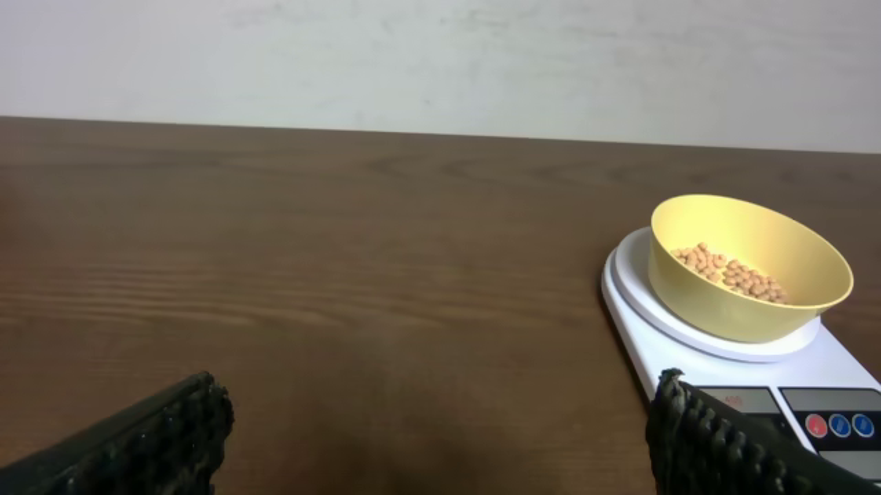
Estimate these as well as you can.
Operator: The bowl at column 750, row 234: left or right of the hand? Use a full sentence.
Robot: Compared with the jaws, the bowl at column 750, row 234 is off to the right.
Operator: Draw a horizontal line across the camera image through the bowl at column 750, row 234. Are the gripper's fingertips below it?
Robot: Yes.
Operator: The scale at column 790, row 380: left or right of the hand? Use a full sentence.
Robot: Compared with the jaws, the scale at column 790, row 380 is off to the right.
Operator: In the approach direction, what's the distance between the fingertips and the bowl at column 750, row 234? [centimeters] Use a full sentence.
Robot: Ignoring sideways offset, the bowl at column 750, row 234 is ahead of the fingertips along the approach axis by 23 centimeters.
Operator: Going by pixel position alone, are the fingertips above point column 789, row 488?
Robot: Yes.
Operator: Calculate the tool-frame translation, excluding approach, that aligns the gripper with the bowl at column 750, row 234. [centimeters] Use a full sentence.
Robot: Aligning the claw with the bowl at column 750, row 234 in the gripper's frame takes 23 centimeters right and 6 centimeters down.
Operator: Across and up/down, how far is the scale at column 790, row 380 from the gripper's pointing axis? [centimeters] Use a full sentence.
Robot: The in-plane displacement from the gripper axis to the scale at column 790, row 380 amounts to 22 centimeters right and 13 centimeters down.
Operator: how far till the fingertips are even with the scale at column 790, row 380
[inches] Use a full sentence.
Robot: Along where the gripper points, the separation between its tips and the scale at column 790, row 380 is 6 inches.
